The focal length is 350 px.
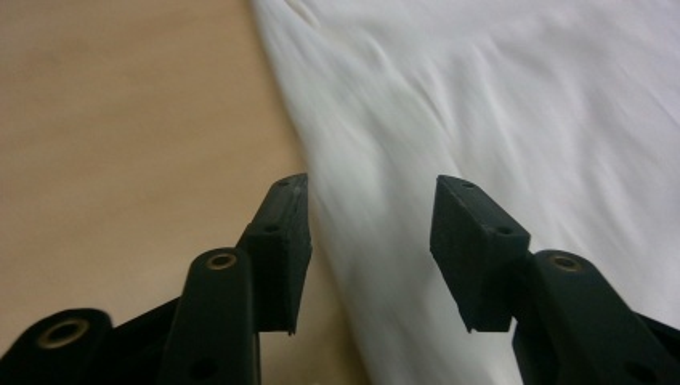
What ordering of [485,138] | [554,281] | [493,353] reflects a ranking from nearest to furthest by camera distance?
[554,281]
[493,353]
[485,138]

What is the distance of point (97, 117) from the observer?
0.637 feet

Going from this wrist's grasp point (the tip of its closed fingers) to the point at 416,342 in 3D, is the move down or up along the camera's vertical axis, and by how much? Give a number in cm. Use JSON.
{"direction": "down", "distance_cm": 5.1}

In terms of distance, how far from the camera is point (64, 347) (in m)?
0.053

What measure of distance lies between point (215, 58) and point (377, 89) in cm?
10.6

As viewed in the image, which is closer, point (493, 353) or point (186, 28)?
point (493, 353)

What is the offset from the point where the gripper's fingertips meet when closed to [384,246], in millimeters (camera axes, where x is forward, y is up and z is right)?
(45, -17, 10)

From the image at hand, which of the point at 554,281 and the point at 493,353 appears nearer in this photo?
the point at 554,281

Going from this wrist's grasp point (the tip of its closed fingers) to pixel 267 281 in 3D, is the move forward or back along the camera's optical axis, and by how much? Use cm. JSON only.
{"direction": "back", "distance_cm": 3.6}

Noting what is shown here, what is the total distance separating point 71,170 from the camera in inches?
6.86

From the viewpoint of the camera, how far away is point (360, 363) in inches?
5.27

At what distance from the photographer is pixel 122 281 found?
0.471 ft

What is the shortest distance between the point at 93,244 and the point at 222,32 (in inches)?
6.33

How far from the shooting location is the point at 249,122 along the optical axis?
0.192m

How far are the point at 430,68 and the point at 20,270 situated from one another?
236 millimetres

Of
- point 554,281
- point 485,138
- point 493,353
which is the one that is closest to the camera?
point 554,281

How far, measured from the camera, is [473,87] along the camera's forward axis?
21.1cm

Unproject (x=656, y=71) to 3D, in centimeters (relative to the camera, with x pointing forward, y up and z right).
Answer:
(22.2, 7.8, 20.3)

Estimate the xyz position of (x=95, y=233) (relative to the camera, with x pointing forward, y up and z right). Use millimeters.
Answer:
(155, -18, -110)

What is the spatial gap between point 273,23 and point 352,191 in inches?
5.87

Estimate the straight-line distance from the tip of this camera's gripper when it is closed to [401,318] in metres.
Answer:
0.053

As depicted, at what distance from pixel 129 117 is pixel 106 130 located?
0.044ft

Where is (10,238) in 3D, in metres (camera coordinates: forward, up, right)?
(0.154, -0.020, -0.147)

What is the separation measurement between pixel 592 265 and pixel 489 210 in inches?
0.90

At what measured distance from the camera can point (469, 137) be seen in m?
0.191

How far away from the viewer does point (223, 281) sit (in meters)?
0.065

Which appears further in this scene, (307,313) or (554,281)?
(307,313)
